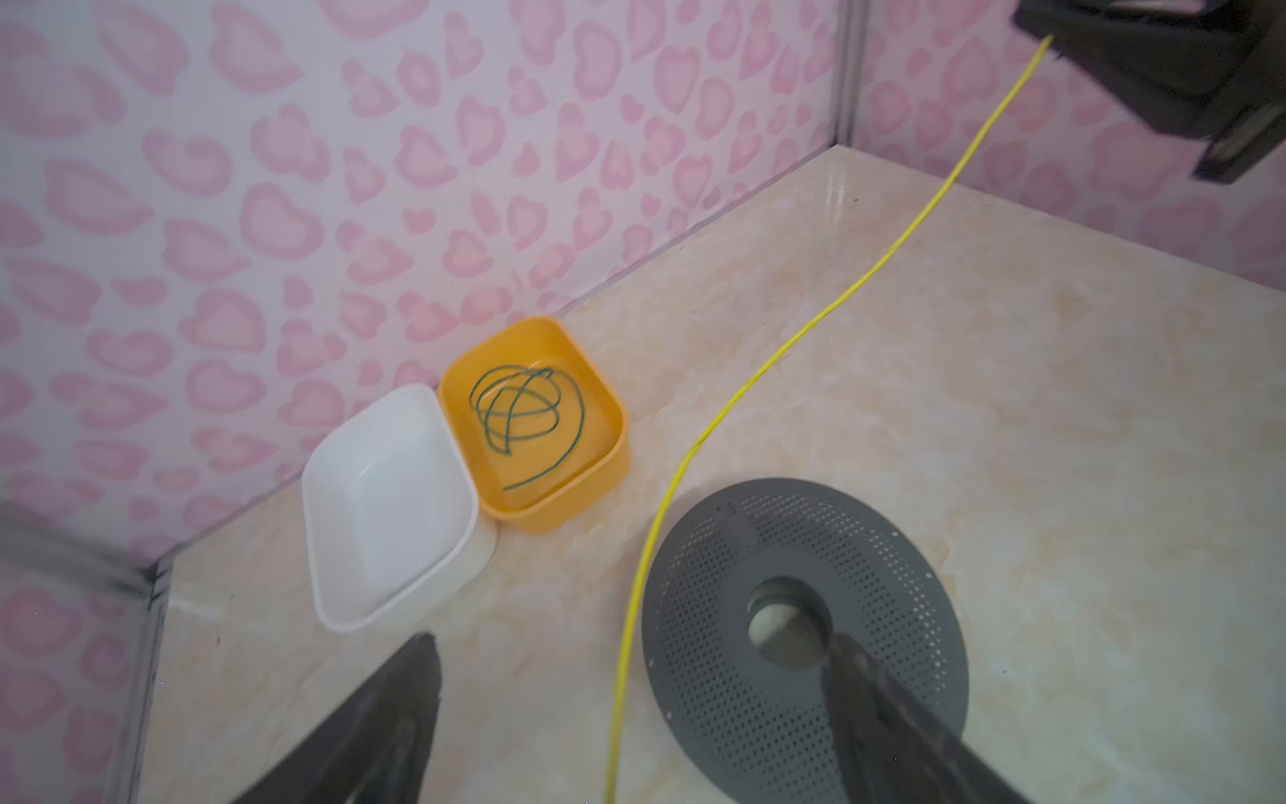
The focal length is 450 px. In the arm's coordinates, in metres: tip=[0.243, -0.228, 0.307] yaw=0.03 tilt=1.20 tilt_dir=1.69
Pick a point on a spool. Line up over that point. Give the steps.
Spool: pixel (870, 557)
Spot straight below the gripper: (710, 767)
Gap right in the image ≈ 0.124 m
Gap up in the image ≈ 0.103 m
Image right, in the arm's axes = (cos(yaw), sin(yaw)) = (cos(0.03), sin(0.03)) = (1.000, 0.030)
Image up, in the arm's axes = (-sin(yaw), cos(yaw)) = (-0.030, 1.000)
Move = gap right × image right + gap up × image up = 0.124 × (1.000, 0.030) + 0.103 × (-0.030, 1.000) = (0.121, 0.107) m
Target = tip + move = (0.243, -0.228) + (0.121, 0.107) = (0.364, -0.121) m
Length of the move = √(0.121² + 0.107²) = 0.162 m
Lined up before moving (within 0.02 m)? 0.162 ≥ 0.02, so no
